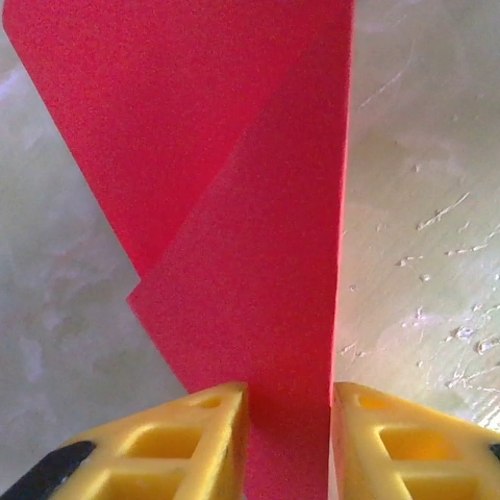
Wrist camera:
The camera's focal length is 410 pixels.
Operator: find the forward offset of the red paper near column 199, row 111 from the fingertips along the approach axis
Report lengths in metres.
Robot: Roughly 0.054 meters.
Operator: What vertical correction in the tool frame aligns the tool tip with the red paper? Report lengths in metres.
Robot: Target offset 0.049 meters up.
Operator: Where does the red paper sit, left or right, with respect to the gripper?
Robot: That's left.
